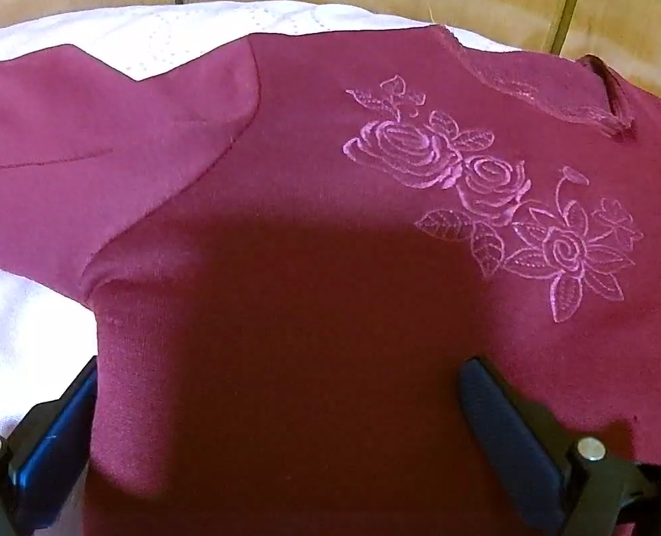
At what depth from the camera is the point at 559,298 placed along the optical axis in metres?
0.129

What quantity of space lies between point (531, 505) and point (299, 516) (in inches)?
2.03

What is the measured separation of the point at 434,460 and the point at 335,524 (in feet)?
0.097

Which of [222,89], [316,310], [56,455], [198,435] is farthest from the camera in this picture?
[222,89]

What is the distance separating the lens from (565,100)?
0.675ft

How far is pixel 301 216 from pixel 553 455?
0.102 m

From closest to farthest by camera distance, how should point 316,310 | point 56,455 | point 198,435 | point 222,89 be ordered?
point 56,455 → point 198,435 → point 316,310 → point 222,89

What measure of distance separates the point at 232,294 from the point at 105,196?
0.065m

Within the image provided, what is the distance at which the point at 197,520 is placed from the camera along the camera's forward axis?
7.8 centimetres

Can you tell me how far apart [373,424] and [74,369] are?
3.36 inches

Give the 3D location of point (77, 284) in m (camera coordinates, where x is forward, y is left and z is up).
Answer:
(0.113, 0.079, -0.006)

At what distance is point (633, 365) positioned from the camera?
0.114 m

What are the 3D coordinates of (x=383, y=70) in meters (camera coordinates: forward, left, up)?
(0.193, -0.029, 0.100)

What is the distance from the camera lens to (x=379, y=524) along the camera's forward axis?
8.4 centimetres

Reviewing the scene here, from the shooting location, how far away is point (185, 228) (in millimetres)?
127

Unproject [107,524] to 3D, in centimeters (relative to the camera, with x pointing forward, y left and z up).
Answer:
(7.4, 5.0, -6.2)

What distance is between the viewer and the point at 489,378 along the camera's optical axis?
96 mm

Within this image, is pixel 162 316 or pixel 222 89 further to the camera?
pixel 222 89

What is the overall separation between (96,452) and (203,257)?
65mm

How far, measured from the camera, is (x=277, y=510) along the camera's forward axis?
0.273 ft

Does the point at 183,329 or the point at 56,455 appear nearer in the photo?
the point at 56,455

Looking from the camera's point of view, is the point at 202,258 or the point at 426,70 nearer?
the point at 202,258

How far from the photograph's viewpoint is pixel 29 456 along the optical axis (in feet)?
0.194
